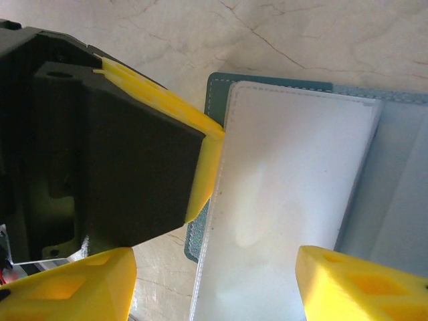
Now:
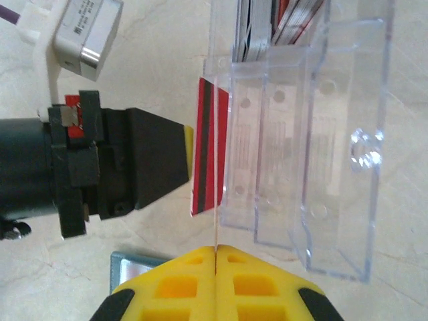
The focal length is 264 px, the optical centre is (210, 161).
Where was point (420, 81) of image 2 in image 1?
out of view
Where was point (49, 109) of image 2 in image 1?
moved
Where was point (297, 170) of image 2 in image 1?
out of view
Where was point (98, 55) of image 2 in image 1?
moved
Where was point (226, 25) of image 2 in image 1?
out of view
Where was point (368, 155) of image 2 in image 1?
out of view
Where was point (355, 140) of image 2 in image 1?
out of view
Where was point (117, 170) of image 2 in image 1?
moved
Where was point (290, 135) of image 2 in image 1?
out of view
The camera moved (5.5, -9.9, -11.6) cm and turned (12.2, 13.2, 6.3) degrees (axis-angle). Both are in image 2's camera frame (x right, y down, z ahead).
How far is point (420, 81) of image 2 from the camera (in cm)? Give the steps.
In image 1: out of view, so can't triangulate
Depth ≈ 17.3 cm
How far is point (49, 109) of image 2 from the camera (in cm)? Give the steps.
In image 1: it moved, so can't triangulate
Depth ≈ 11.5 cm
